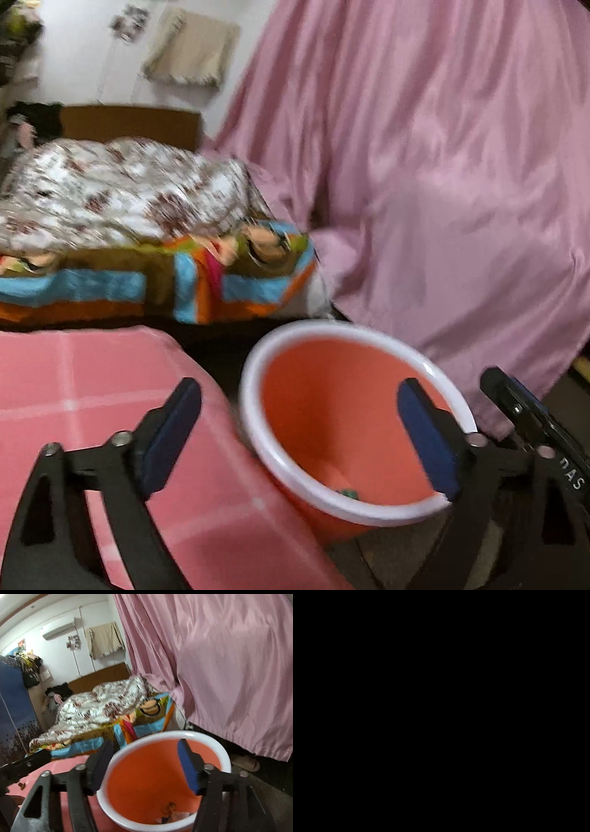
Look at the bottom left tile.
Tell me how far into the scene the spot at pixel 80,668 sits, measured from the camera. About 91.2 in from the camera.
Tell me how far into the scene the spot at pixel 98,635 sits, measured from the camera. About 86.3 in from the camera.
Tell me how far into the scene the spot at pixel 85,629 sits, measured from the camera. About 84.0 in from the camera.
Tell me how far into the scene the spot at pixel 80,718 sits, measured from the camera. About 37.9 in from the camera.
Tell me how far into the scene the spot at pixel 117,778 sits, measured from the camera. About 11.2 in from the camera.
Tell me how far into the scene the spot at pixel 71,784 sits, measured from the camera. About 2.3 in from the camera.
